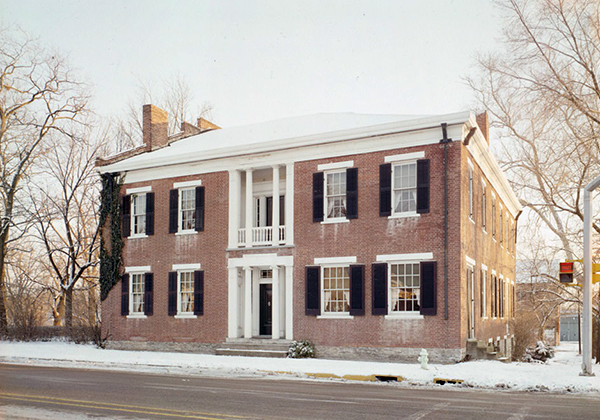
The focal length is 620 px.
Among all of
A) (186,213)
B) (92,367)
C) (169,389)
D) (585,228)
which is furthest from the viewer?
(186,213)

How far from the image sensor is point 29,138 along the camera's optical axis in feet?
121

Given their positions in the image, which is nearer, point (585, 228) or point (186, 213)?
point (585, 228)

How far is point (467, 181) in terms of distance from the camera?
2264cm

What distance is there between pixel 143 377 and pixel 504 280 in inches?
930

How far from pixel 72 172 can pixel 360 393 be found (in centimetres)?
3192

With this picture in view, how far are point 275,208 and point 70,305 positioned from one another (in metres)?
18.4

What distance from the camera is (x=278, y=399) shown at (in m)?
12.0

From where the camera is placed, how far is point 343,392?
13.7 metres

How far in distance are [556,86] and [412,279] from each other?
39.9ft

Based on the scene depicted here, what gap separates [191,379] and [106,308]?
552 inches

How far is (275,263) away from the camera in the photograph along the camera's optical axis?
24.8m

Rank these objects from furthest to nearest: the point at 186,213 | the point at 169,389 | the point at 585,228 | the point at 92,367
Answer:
the point at 186,213 > the point at 92,367 > the point at 585,228 > the point at 169,389

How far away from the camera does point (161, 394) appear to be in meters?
12.5

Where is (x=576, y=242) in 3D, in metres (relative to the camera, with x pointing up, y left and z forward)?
(-1.77, -15.06, 34.03)

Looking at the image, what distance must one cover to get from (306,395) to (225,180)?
14.7 metres

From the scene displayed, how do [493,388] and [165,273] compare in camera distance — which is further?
[165,273]

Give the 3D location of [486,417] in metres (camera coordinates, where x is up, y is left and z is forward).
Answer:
(-3.33, -3.00, 10.04)

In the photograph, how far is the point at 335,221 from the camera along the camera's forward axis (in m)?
23.6

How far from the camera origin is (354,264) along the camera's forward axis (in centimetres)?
2295

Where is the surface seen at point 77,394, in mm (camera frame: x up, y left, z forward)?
(-3672, 4428, 12438)

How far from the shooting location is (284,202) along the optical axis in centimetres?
2677
